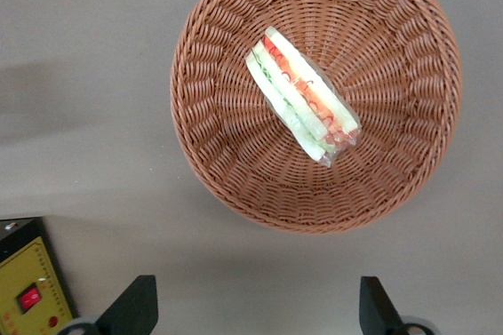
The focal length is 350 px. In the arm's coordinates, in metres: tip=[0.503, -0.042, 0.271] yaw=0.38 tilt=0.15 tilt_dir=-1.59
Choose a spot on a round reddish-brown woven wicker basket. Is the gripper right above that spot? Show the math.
Round reddish-brown woven wicker basket: pixel (222, 193)
Going straight down, the gripper lands at: (287, 150)
Gap right in the image ≈ -0.071 m
Gap up in the image ≈ -0.040 m
Image right, in the arm's axes = (cos(yaw), sin(yaw)) = (cos(0.38), sin(0.38)) = (0.929, 0.371)
Image up, in the arm's axes = (-sin(yaw), cos(yaw)) = (-0.371, 0.929)
Move = gap right * image right + gap up * image up = -0.071 * (0.929, 0.371) + (-0.040) * (-0.371, 0.929) = (-0.051, -0.064) m
New position = tip + move = (0.503, -0.042) + (-0.051, -0.064) = (0.452, -0.106) m
Distance to move = sqrt((-0.051)^2 + (-0.064)^2) = 0.082 m
Lined up (within 0.02 m)? 0.082 >= 0.02, so no
